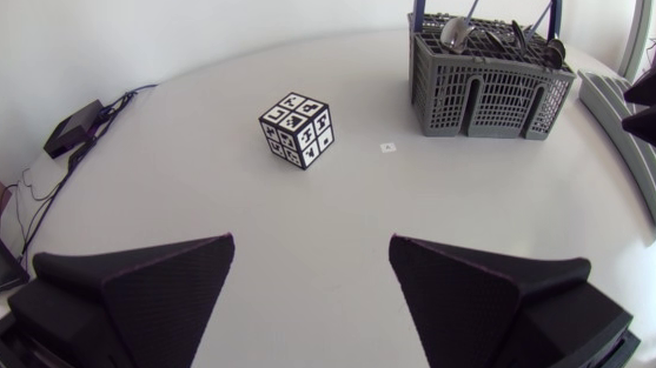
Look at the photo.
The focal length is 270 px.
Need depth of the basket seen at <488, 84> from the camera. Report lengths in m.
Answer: ~0.249 metres.
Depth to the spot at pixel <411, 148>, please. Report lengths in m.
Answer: ~0.322 metres.
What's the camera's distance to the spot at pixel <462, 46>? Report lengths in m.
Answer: ~0.237 metres.
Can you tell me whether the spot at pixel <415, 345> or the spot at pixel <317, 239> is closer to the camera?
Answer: The spot at pixel <415, 345>.
